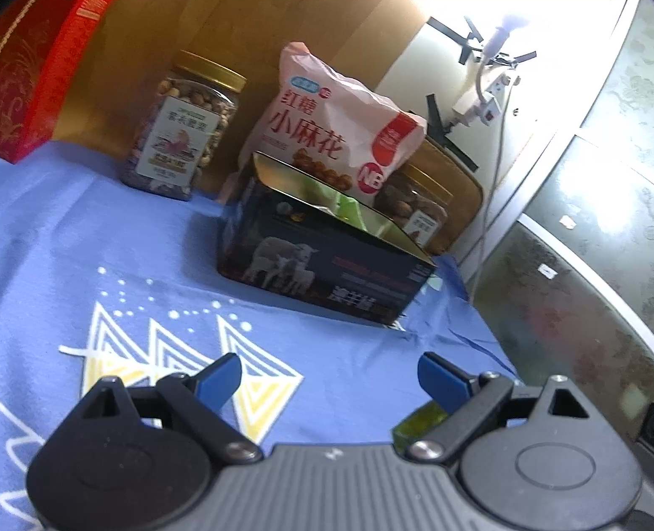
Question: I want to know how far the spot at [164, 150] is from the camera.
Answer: Roughly 11.0 inches.

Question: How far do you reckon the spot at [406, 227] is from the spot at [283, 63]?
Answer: Roughly 11.6 inches.

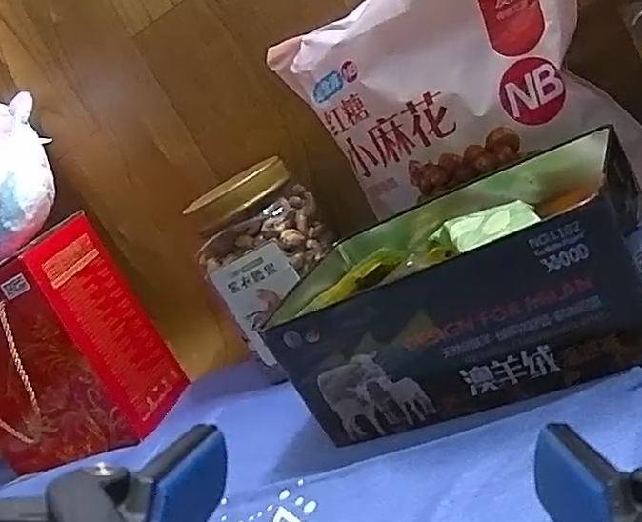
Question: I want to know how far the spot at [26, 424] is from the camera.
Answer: Roughly 25.2 inches.

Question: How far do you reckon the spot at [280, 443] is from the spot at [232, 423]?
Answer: Roughly 3.4 inches.

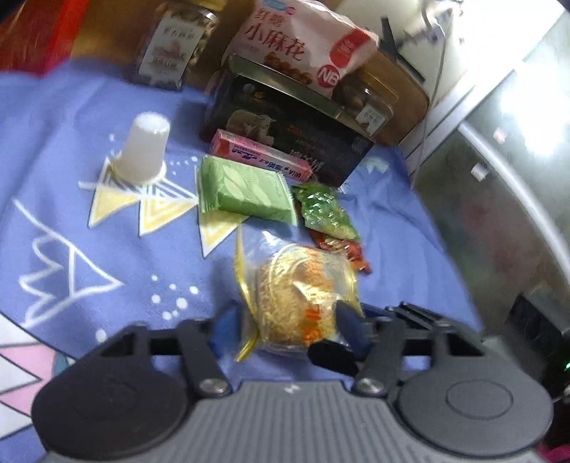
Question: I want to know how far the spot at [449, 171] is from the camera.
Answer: Roughly 23.0 inches.

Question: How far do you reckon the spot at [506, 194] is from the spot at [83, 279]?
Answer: Roughly 28.2 inches.

